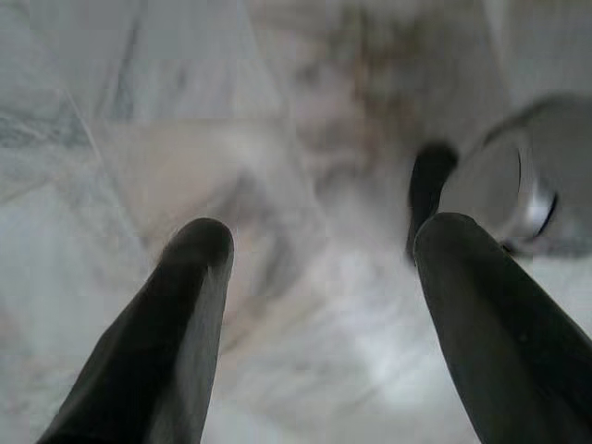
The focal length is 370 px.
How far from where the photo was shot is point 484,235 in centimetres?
8.9

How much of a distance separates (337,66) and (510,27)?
24.1 cm

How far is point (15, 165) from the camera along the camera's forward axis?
57.8cm

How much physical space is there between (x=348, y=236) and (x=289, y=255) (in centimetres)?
9.8

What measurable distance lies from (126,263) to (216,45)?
0.37 meters

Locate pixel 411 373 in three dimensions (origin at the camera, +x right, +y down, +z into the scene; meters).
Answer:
(0.196, 0.261, 0.632)

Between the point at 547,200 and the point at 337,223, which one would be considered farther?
the point at 337,223

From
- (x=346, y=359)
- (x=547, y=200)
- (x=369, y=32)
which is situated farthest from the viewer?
(x=346, y=359)

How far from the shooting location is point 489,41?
19.98 inches

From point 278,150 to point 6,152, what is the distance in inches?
17.01

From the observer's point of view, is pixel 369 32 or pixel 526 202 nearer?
pixel 526 202

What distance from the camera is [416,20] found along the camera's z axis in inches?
20.04

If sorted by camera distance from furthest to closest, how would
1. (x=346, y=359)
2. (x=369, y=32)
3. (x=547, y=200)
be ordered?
(x=346, y=359) > (x=369, y=32) > (x=547, y=200)

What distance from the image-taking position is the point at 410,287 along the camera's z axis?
588 millimetres

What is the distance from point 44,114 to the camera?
0.56m

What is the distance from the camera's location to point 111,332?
7.3cm

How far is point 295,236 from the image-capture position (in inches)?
22.82

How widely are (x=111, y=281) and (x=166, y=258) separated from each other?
608 millimetres

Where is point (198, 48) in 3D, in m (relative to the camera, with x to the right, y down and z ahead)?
(-0.144, -0.252, 0.529)

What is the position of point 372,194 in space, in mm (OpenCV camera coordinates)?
(114, -42, 563)

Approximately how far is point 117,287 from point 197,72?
1.218 feet

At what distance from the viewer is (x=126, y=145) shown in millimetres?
565

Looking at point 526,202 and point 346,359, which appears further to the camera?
point 346,359
